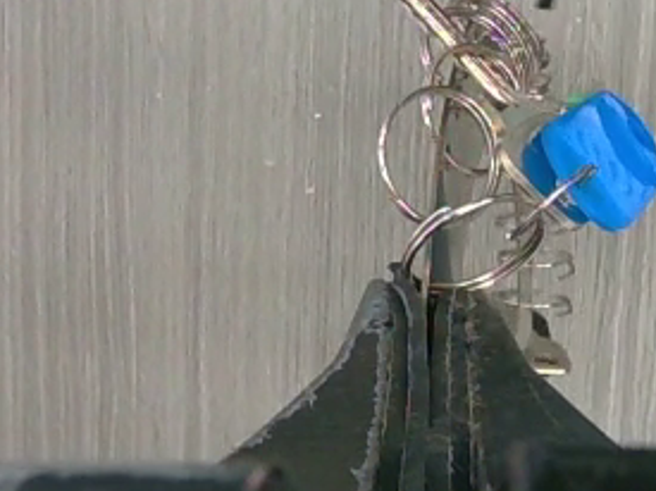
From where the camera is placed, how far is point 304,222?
0.440 meters

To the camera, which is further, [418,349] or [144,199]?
[144,199]

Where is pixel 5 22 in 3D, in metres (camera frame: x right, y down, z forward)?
(-0.154, -0.108, 0.469)

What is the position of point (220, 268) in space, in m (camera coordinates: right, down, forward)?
(-0.049, 0.010, 0.456)

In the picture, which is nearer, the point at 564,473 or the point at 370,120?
the point at 564,473

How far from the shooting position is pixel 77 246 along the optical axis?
1.565 ft

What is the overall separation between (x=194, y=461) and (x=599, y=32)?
0.281 meters

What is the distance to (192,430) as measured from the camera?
18.69 inches

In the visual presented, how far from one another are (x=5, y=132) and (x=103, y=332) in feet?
0.357

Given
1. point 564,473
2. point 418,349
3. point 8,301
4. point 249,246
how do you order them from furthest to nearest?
point 8,301 → point 249,246 → point 418,349 → point 564,473

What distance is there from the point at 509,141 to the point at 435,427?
68 millimetres

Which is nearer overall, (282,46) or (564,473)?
(564,473)

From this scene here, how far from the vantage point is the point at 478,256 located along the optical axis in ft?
0.463

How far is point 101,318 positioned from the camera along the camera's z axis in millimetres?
480

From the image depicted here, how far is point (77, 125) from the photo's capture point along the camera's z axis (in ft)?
1.529

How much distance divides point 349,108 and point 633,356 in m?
0.168

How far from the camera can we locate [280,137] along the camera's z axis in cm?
43.6

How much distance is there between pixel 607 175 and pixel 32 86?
1.242ft

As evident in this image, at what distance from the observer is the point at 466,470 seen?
3.07 inches

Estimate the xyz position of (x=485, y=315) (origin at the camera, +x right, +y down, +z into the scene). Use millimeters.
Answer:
(21, 9, 123)

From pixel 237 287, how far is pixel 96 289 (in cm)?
7.3

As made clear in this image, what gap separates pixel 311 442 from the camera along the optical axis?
8.4 cm

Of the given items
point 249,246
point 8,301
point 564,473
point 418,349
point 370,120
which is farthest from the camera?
point 8,301
